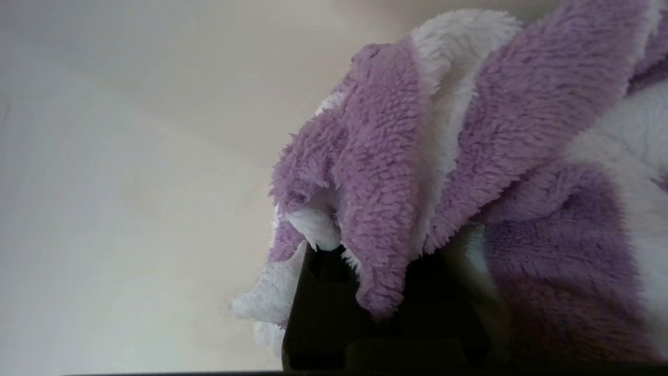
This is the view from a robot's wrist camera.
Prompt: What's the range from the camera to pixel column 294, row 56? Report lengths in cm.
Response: 13.8 cm

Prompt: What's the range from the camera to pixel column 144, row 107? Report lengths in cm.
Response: 14.8 cm

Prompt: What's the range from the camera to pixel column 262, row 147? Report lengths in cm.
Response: 14.9 cm

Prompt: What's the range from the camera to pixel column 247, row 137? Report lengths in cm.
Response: 14.9 cm

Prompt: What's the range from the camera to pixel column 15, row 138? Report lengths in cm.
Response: 13.3 cm

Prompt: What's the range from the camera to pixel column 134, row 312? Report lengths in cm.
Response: 15.2 cm

